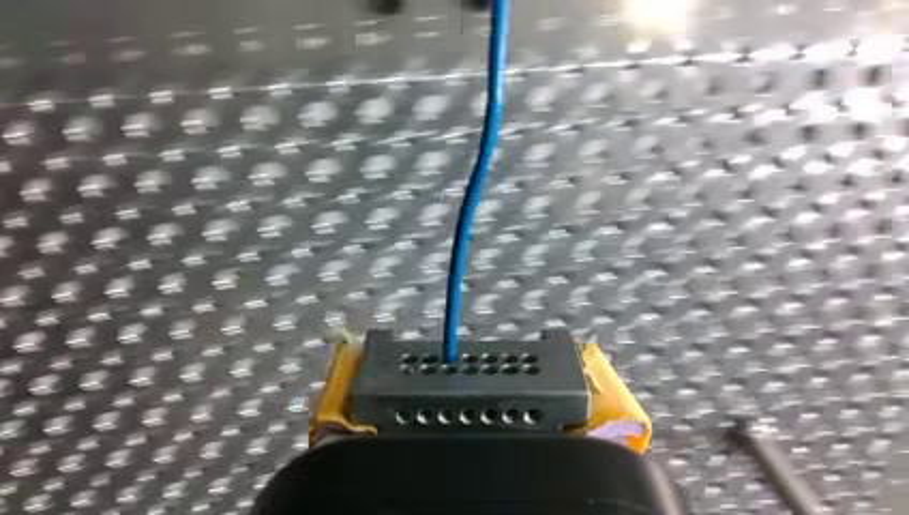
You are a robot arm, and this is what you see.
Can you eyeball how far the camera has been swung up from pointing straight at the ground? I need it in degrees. 24
